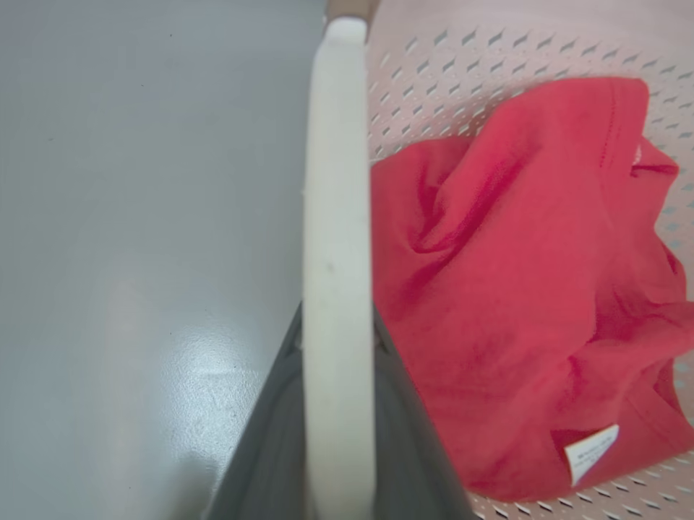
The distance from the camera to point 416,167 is 6.0 inches.
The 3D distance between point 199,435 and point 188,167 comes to 5.7 inches.
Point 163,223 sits 7.3 inches from the camera.
